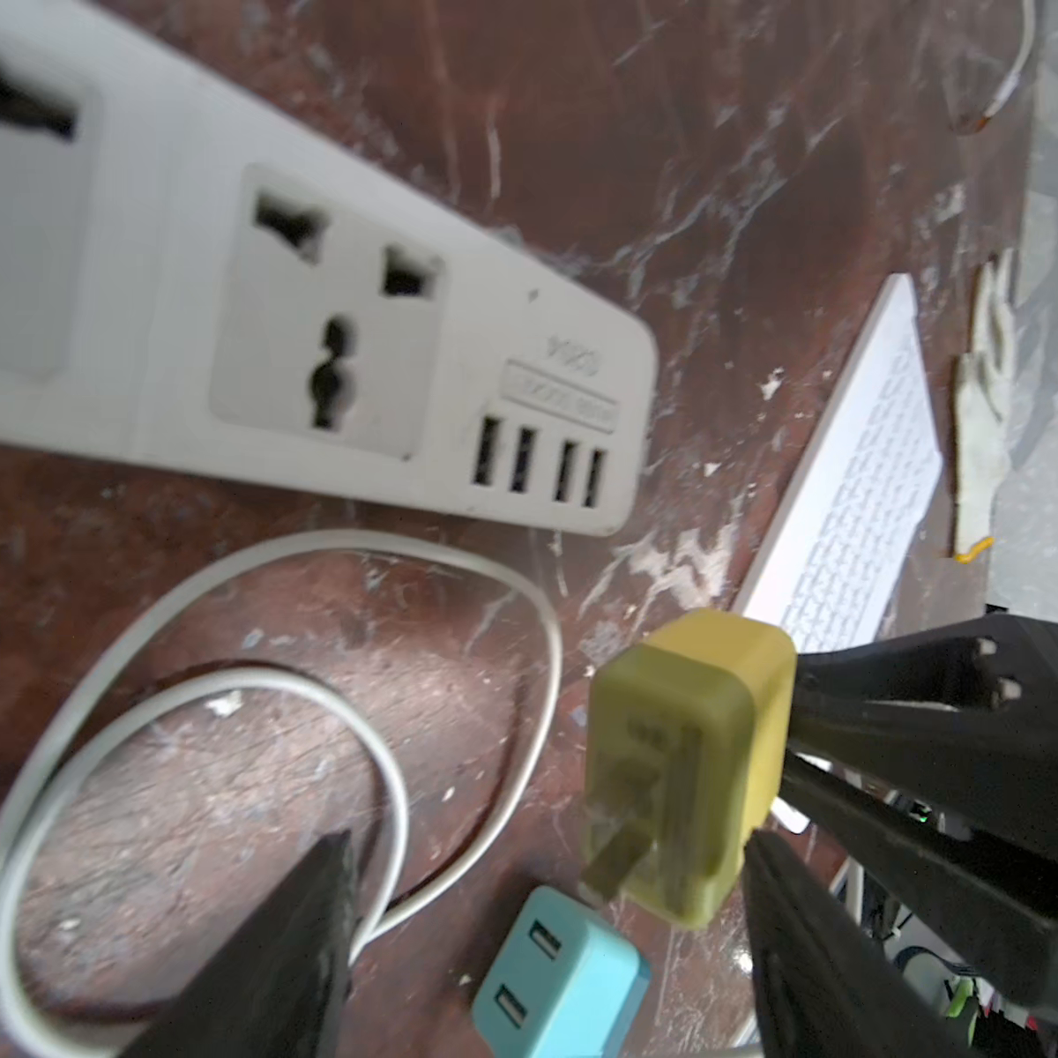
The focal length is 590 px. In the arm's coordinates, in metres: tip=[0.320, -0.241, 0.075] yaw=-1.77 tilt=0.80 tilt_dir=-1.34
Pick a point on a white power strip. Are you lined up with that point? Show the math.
White power strip: at (36, 244)
Spot straight below the gripper: (377, 729)
Gap right in the image ≈ -0.052 m
Gap up in the image ≈ 0.084 m
Image right, in the arm's axes = (cos(yaw), sin(yaw)) = (cos(-1.77), sin(-1.77)) = (-0.198, -0.980)
Image up, in the arm's axes = (-sin(yaw), cos(yaw)) = (0.980, -0.198)
Move = gap right · image right + gap up · image up = -0.052 · (-0.198, -0.980) + 0.084 · (0.980, -0.198) = (0.093, 0.034) m
New position = tip + move = (0.320, -0.241) + (0.093, 0.034) = (0.413, -0.207) m
Distance to move = √(0.093² + 0.034²) = 0.099 m
Lined up (within 0.02 m)? 0.099 ≥ 0.02, so no
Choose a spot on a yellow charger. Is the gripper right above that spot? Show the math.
Yellow charger: at (689, 707)
Spot straight below the gripper: (377, 729)
Gap right in the image ≈ 0.021 m
Gap up in the image ≈ 0.022 m
Image right, in the arm's axes = (cos(yaw), sin(yaw)) = (cos(-1.77), sin(-1.77)) = (-0.198, -0.980)
Image up, in the arm's axes = (-sin(yaw), cos(yaw)) = (0.980, -0.198)
Move = gap right · image right + gap up · image up = 0.021 · (-0.198, -0.980) + 0.022 · (0.980, -0.198) = (0.017, -0.025) m
New position = tip + move = (0.320, -0.241) + (0.017, -0.025) = (0.337, -0.266) m
Distance to move = √(0.017² + (-0.025)²) = 0.030 m
Lined up (within 0.02 m)? 0.030 ≥ 0.02, so no
